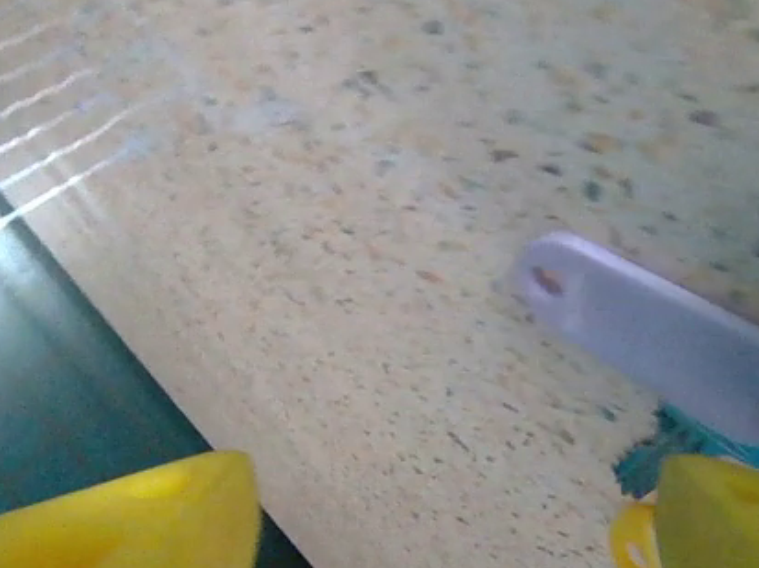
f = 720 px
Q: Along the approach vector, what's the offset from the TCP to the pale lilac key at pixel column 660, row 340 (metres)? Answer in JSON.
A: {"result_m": 0.021}
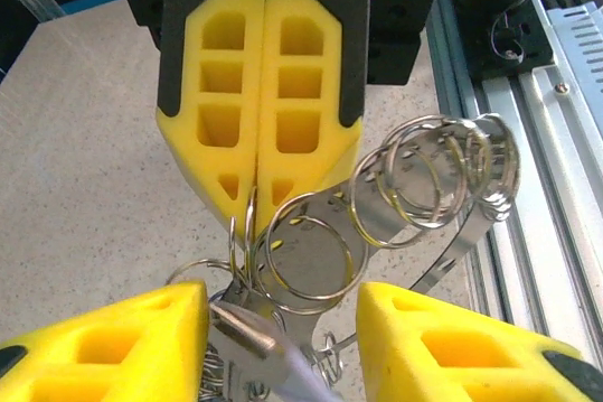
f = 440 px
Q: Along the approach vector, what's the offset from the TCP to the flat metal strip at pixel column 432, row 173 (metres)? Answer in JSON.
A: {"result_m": 0.015}
